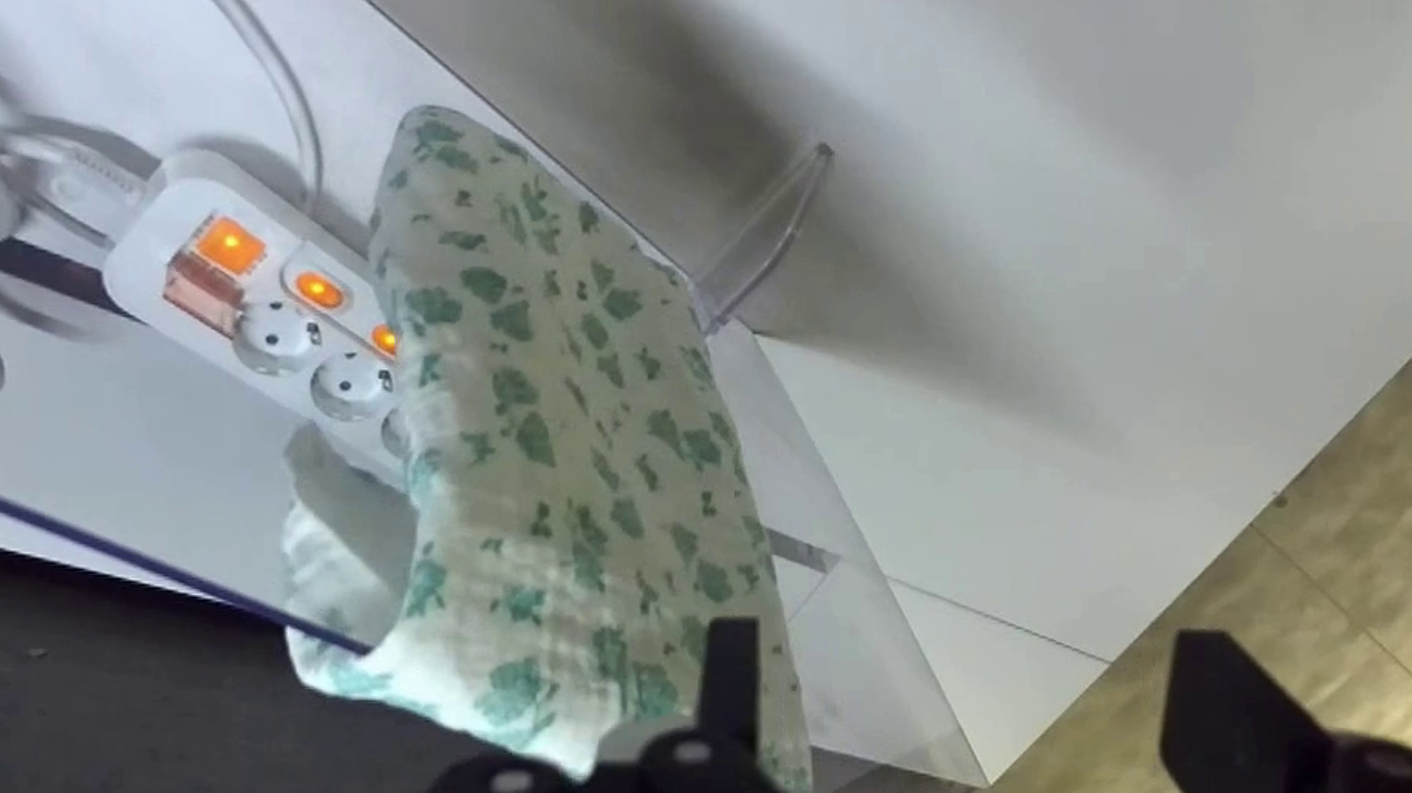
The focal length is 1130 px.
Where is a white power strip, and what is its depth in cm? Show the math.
Position in the image: (226, 271)
Endpoints: (241, 379), (335, 239)
Apparent span = √((335 − 241)² + (379 − 239)²) = 169 px
Physical span ≈ 7.9 cm
Distance from the camera = focal length × physical span / apparent span = 1130 × 7.9 / 169 = 52.8 cm
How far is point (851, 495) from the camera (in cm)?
78.3
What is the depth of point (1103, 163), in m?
0.674
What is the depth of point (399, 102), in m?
0.529
